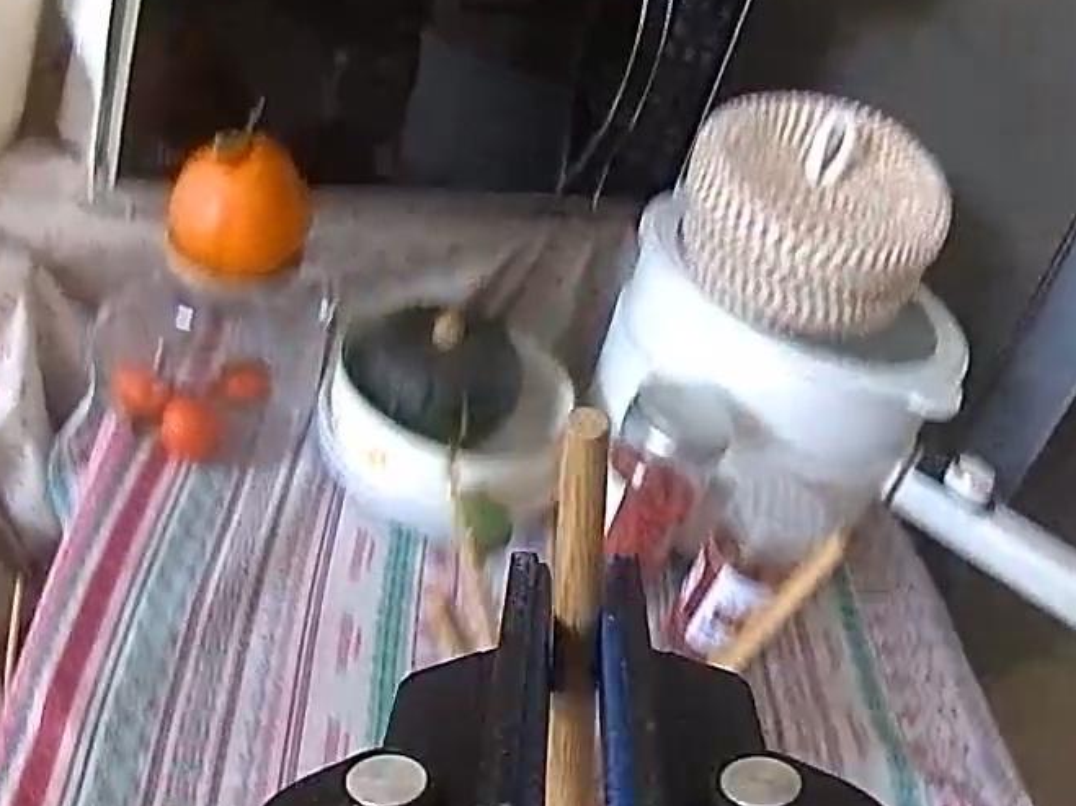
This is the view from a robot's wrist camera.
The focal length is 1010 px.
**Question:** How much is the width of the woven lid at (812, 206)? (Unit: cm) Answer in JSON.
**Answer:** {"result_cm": 15.4}

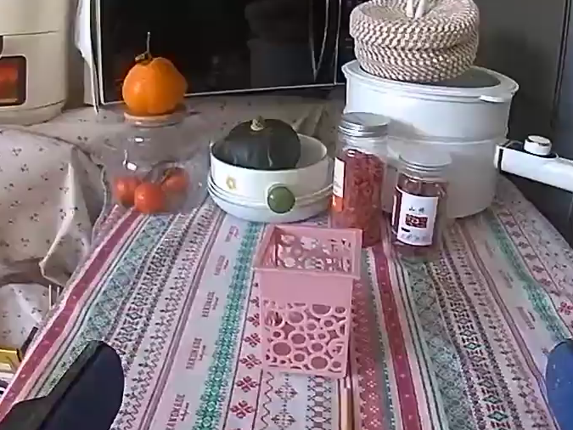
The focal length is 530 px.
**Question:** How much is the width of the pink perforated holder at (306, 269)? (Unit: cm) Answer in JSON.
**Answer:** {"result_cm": 6.9}

